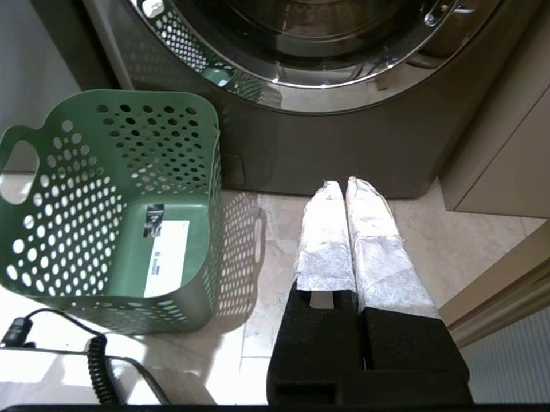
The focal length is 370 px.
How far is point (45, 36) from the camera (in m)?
0.595
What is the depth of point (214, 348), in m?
0.717
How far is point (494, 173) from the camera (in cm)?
79.6
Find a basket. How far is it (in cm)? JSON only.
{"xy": [107, 248], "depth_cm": 75.5}
